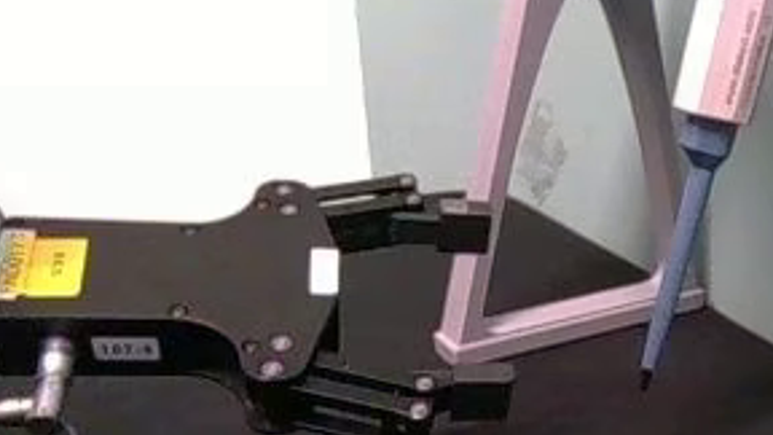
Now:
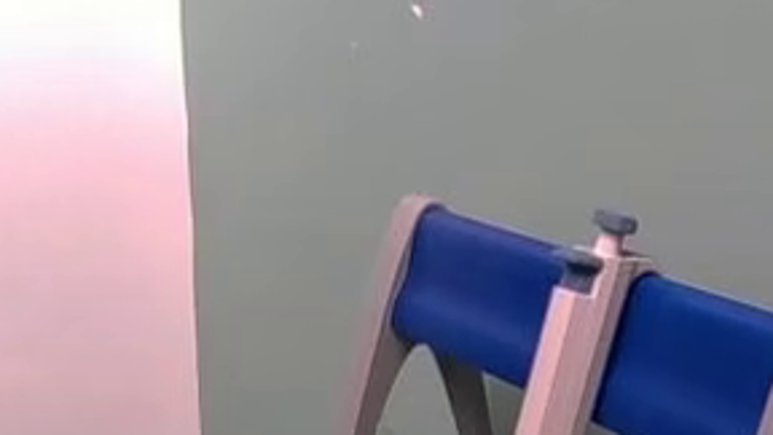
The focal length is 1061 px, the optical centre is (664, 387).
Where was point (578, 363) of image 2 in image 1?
out of view
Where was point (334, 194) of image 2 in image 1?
out of view
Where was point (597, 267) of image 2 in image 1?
out of view
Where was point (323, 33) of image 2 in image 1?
out of view
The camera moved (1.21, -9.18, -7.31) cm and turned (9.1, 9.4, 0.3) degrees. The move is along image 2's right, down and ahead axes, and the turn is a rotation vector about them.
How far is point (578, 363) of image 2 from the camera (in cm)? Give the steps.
Same point in image 1: out of view, so can't triangulate
Estimated depth ≈ 44.4 cm
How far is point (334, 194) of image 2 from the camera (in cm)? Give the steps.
Same point in image 1: out of view, so can't triangulate
Estimated depth ≈ 83.1 cm
